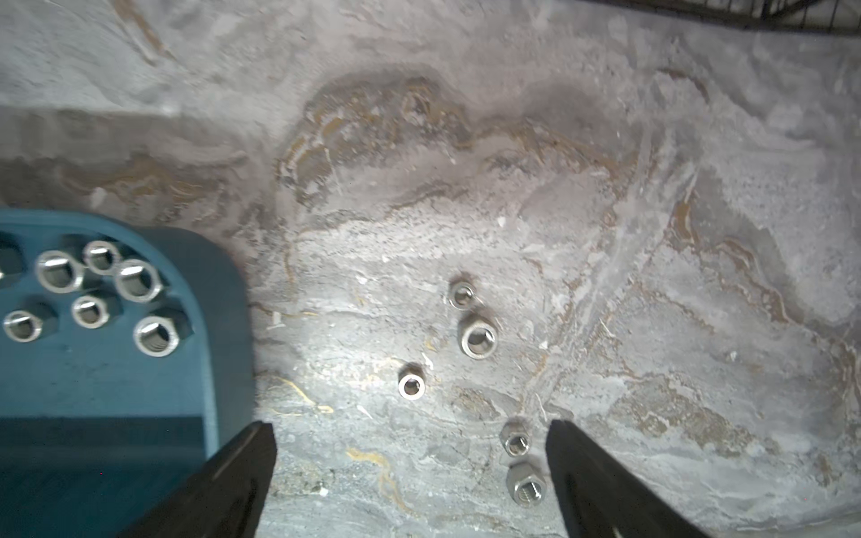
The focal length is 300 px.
I want to know the distance between the gripper fingertips and the small nut at [515, 434].
=> roughly 14.4 cm
